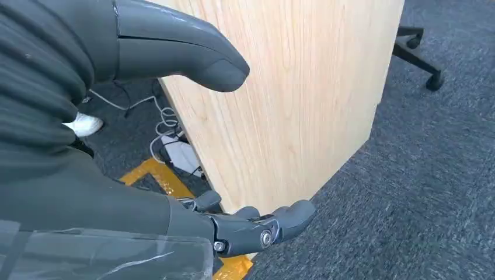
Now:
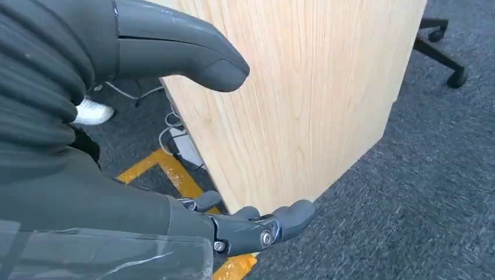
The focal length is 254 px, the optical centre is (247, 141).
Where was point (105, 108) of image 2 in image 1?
[94, 119]
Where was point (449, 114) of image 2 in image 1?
[429, 114]
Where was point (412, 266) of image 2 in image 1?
[404, 260]
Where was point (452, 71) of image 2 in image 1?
[430, 75]
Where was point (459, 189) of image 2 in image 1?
[443, 185]
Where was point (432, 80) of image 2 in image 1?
[412, 84]
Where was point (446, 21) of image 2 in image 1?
[422, 29]
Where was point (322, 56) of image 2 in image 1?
[309, 58]
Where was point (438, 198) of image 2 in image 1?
[424, 193]
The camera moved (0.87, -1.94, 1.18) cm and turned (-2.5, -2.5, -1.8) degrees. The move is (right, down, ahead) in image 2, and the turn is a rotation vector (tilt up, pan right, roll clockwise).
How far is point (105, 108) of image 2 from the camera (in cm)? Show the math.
Same point in image 1: (94, 119)
Lens distortion: small
Corrected for the turn = (94, 119) rotated by (2.5, 2.5, 1.8) degrees = (109, 104)
Shift in x = 109 − 105 = 4 px, too small to triangulate
Depth by eye ≈ 118.6 cm
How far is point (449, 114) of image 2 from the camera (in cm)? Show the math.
Same point in image 1: (429, 114)
Lens distortion: small
Corrected for the turn = (429, 114) rotated by (2.5, 2.5, 1.8) degrees = (448, 108)
Shift in y = 108 − 114 = -6 px, too small to triangulate
Depth by eye ≈ 85.0 cm
